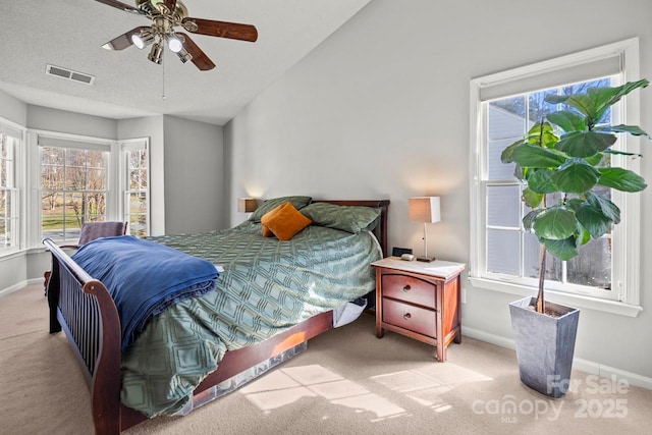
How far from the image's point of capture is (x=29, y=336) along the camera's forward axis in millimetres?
2689

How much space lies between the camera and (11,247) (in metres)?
4.02

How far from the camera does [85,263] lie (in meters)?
2.23

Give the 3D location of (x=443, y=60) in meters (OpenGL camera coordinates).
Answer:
(1.06, 1.42, -2.75)

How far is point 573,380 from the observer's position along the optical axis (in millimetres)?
2031

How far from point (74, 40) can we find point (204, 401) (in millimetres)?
3468

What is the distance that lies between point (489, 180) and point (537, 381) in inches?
59.0

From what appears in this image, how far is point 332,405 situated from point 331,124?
2.94m

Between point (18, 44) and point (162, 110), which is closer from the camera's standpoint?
point (18, 44)

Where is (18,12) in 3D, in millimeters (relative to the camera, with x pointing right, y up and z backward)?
(-2574, 1716, -2555)

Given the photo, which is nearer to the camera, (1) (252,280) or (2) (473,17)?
(1) (252,280)

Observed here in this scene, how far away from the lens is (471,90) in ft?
8.46

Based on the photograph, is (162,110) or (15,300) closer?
(15,300)

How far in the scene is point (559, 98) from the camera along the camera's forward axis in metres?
1.73

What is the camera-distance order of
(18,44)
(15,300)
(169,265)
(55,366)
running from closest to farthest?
(169,265) → (55,366) → (18,44) → (15,300)

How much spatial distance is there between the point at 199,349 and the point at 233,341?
0.74 feet

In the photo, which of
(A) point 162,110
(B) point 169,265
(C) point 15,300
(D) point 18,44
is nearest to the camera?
(B) point 169,265

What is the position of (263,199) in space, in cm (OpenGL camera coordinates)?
(-96, 28, -468)

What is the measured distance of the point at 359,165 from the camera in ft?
11.3

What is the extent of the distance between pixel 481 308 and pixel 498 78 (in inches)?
74.3

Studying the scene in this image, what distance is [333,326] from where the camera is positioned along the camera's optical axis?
2525 millimetres

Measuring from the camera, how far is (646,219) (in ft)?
6.22

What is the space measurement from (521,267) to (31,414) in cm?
340
